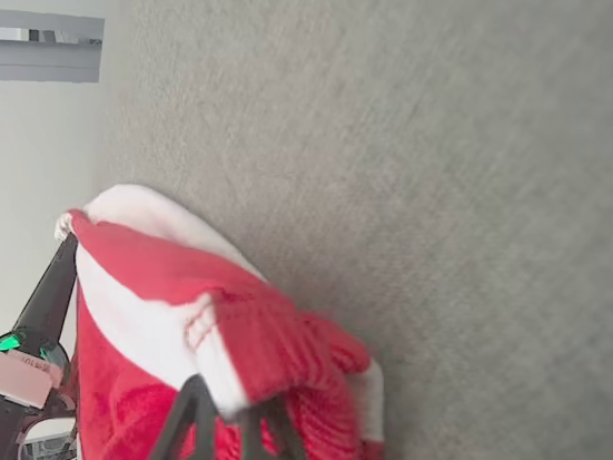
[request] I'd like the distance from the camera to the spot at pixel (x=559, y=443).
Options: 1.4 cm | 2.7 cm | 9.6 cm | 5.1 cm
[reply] 9.6 cm
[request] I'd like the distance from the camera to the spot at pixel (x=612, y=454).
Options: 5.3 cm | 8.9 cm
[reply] 8.9 cm
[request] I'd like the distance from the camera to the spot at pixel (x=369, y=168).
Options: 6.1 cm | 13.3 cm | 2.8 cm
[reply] 13.3 cm
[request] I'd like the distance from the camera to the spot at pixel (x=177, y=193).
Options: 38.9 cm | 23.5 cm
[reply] 23.5 cm
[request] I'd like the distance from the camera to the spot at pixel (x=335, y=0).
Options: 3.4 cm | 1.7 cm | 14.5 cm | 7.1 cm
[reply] 14.5 cm
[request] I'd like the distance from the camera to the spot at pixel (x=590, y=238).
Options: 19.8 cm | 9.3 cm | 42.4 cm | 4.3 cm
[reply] 9.3 cm
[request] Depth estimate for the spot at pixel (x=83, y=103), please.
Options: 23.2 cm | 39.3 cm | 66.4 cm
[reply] 66.4 cm
